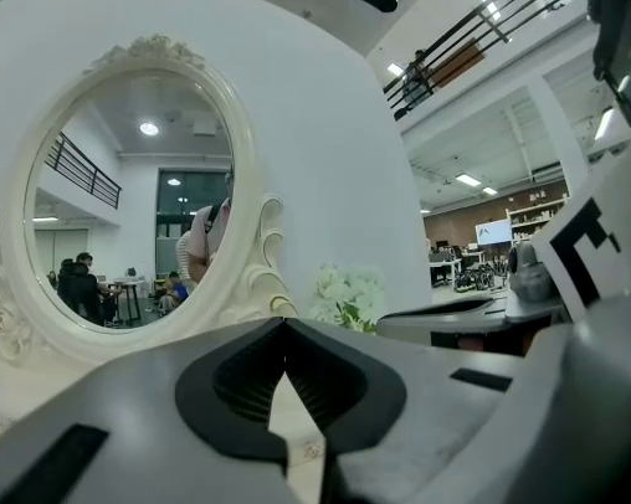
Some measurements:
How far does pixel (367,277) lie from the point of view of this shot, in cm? It's about 30.0 centimetres away.
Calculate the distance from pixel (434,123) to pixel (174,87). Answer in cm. It's about 304.9 centimetres.
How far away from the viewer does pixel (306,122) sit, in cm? Maybe 41.9 centimetres.
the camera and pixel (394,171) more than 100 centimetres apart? No
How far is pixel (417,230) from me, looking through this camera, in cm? Looks like 66.2 centimetres.
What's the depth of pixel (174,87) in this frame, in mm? 252 millimetres or so.
